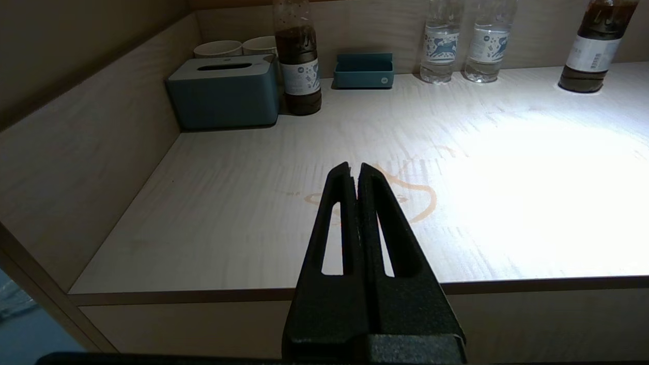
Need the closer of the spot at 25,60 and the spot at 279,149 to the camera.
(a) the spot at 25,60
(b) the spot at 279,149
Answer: (a) the spot at 25,60
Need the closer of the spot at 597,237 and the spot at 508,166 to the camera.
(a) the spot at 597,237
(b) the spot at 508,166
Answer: (a) the spot at 597,237
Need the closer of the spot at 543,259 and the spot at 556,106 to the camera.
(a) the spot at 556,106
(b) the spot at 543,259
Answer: (b) the spot at 543,259
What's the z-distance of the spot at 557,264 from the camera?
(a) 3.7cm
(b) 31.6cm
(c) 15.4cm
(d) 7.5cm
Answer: (b) 31.6cm
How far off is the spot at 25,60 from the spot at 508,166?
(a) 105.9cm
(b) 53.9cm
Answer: (b) 53.9cm
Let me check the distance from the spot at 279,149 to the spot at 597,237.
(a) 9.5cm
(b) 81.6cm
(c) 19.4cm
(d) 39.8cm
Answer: (d) 39.8cm
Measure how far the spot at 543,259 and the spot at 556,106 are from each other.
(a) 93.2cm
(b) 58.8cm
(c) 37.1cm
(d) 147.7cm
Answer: (c) 37.1cm
